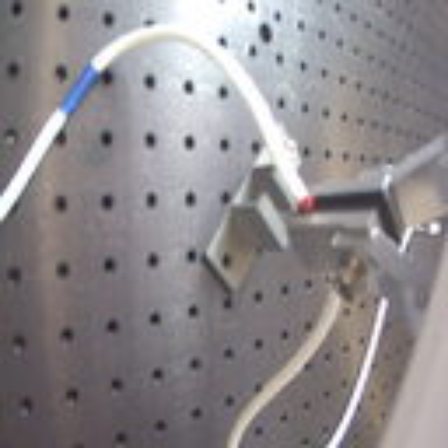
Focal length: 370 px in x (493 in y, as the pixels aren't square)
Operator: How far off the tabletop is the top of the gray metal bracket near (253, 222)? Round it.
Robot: The top of the gray metal bracket near (253, 222) is 1 inch above the tabletop.
